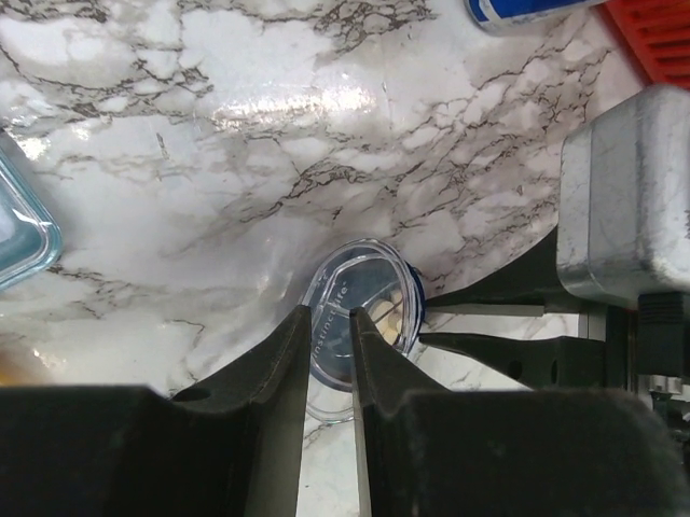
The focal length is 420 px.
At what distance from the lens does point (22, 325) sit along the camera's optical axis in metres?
0.16

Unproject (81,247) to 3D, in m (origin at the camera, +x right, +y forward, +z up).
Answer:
(-0.103, 0.162, 0.006)

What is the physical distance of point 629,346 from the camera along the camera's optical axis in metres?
0.12

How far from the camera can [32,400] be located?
0.03 metres

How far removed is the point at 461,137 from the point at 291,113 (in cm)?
10.3

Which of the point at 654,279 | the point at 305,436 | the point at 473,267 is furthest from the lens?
the point at 473,267

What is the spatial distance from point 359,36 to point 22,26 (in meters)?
0.13

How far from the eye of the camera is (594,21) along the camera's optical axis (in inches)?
10.63

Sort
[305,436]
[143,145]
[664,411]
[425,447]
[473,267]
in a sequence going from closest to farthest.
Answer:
[425,447], [664,411], [143,145], [305,436], [473,267]

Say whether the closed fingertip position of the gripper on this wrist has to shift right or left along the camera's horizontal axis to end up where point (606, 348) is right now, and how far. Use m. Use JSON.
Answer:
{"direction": "right", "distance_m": 0.084}

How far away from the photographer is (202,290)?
188 mm

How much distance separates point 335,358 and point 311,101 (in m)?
0.12

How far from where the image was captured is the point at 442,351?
0.27 meters

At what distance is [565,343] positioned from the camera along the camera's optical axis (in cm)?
13.1

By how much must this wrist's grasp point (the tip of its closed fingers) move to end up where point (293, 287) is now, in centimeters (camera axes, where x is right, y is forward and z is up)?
(-2.0, 6.0, 0.7)

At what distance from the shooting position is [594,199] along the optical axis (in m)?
0.09

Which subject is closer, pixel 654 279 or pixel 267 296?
pixel 654 279

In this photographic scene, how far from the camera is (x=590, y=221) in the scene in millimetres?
87

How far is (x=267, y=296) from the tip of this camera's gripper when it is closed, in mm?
63

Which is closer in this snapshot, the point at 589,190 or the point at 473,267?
the point at 589,190

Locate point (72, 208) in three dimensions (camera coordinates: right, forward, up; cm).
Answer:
(-10.4, 15.8, 2.1)

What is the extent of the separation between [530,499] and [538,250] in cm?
15.1

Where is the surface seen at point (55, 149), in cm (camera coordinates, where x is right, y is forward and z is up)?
(-10.6, 15.2, 4.2)

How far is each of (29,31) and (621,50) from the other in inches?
13.33

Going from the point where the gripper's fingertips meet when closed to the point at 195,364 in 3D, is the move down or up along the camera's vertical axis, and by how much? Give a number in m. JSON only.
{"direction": "down", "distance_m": 0.028}

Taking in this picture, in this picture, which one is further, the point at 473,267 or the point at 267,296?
the point at 473,267

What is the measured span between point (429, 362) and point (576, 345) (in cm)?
14.2
